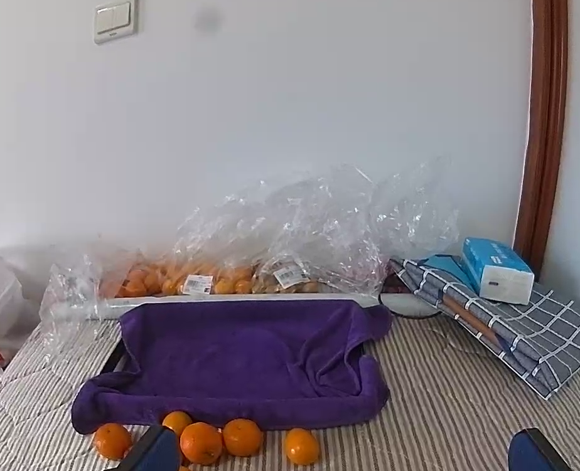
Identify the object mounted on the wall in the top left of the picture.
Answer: a white light switch
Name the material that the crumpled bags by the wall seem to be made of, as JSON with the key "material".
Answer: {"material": "clear plastic"}
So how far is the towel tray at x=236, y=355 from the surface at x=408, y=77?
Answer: around 21.4 inches
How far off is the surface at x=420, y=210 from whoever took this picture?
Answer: around 19.8 inches
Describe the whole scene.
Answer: A purple cloth is spread over a shallow tray-like shape on a striped, quilted surface, with several orange fruits in front of it. Behind it, clear plastic bags holding more orange fruit rest against a pale wall. On the right, a blue and white box sits on a folded checked cloth.
